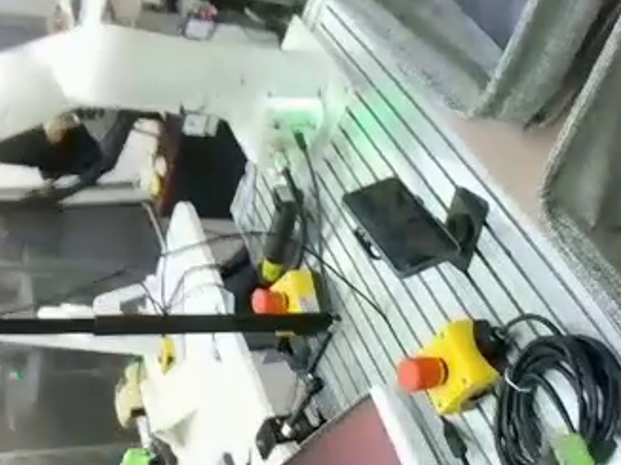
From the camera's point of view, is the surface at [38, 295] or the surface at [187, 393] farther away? The surface at [38, 295].
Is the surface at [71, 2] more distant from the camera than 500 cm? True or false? False.
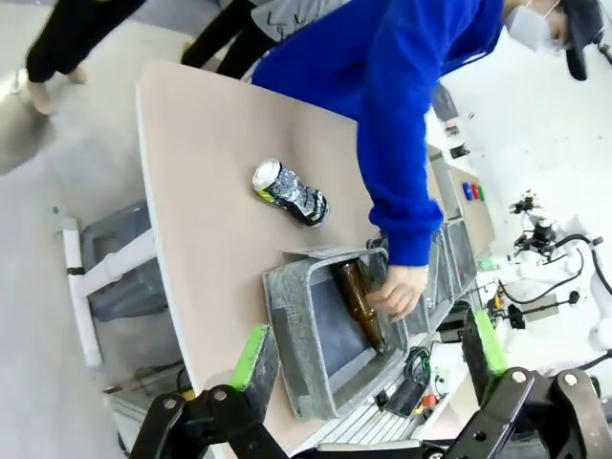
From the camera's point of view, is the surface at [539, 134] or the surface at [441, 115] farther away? The surface at [539, 134].
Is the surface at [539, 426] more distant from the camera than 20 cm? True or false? False.
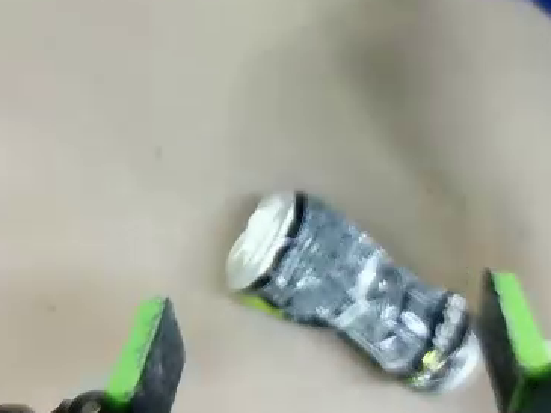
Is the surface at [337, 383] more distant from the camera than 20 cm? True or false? True.
